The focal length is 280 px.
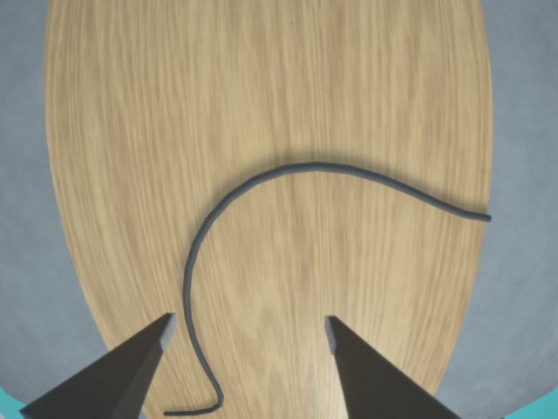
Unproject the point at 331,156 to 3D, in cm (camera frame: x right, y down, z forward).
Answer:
(3.5, -3.5, 18.5)

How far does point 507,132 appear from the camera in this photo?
0.177m

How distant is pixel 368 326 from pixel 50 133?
1.050 ft

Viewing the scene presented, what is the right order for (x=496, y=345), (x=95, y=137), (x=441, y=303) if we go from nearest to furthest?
(x=95, y=137) → (x=441, y=303) → (x=496, y=345)

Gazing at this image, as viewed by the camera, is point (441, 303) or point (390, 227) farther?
point (441, 303)

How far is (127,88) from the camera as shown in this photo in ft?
0.561

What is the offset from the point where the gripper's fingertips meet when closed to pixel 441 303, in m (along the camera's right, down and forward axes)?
(0.160, 0.038, 0.106)

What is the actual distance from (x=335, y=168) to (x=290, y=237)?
5.9 cm

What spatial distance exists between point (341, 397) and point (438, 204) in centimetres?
22.1

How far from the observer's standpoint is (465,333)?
23.3 cm

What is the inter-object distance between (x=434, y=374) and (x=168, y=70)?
38.4cm

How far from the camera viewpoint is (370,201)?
0.193 m

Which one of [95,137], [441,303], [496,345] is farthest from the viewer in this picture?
[496,345]

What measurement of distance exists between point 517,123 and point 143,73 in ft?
0.985

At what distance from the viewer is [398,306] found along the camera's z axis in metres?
0.219

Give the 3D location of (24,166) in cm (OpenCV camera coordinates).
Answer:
(-23.6, -4.0, 18.6)

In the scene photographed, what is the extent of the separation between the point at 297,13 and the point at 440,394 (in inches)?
16.68

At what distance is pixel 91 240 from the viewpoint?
0.204 metres

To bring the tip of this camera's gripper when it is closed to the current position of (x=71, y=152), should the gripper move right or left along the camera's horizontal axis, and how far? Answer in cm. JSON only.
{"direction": "left", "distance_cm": 15.4}

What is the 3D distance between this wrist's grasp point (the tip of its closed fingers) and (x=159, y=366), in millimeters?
204

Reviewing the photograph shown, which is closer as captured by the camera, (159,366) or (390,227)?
(390,227)

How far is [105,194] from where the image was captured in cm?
19.3

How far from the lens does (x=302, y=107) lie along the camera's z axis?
17.6 cm

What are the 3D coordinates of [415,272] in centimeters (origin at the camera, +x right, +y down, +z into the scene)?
(11.2, 5.2, 21.0)

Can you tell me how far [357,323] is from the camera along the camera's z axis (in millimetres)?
223

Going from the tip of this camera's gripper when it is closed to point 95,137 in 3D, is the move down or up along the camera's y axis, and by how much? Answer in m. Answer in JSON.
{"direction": "up", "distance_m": 0.102}
